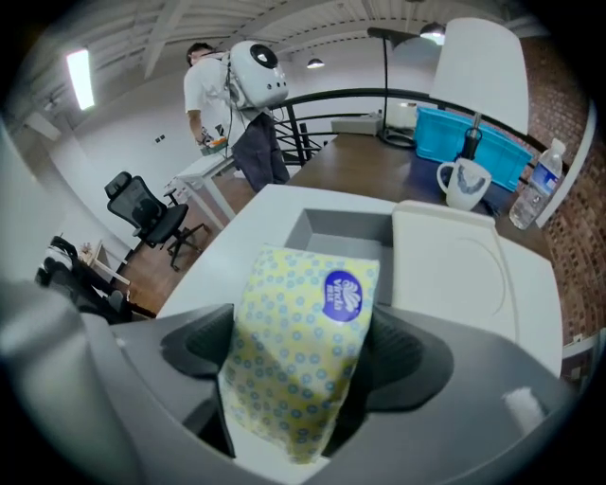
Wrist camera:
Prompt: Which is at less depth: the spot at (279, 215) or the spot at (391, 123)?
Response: The spot at (279, 215).

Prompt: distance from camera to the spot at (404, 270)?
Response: It's roughly 103 mm from the lens.

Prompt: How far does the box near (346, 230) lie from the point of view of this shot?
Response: I'd say 202 mm.

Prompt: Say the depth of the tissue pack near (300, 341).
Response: That's 68 mm.

